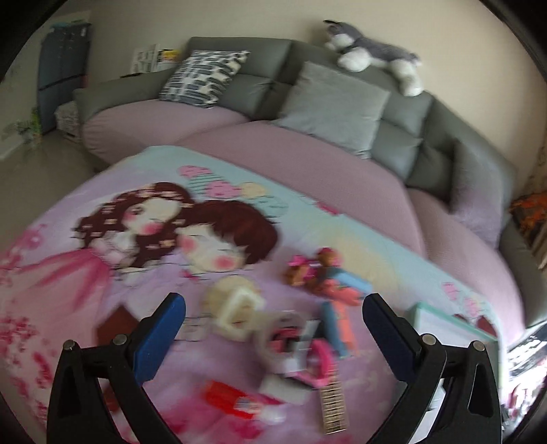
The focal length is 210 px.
Prompt: How much is the distance from the cream block seen at 236,307 to the blue-orange toy seen at 337,324 (cm)?
Response: About 11.0 centimeters apart.

Prompt: What's the camera depth reading for the cream block seen at 236,307 (cm)?
Response: It's about 20.8 centimeters away.

Prompt: What depth would a depth sensor at the camera report for the blue-orange toy seen at 337,324 (cm)?
Response: Around 20.6 centimeters.

Prompt: Relative to the camera, is the spot at 402,275 farther off than the red packet seen at 229,400? Return a boolean.
Response: true

Prompt: Would you say the spot at 159,382 sits under 7.6 centimeters away from the camera? Return a boolean.
Response: false

Prompt: Based on this photo, what's the distance between the brown comb-like strip seen at 332,403 and the red packet seen at 229,400 (cm)?
Response: Somewhere around 10.2 centimeters.

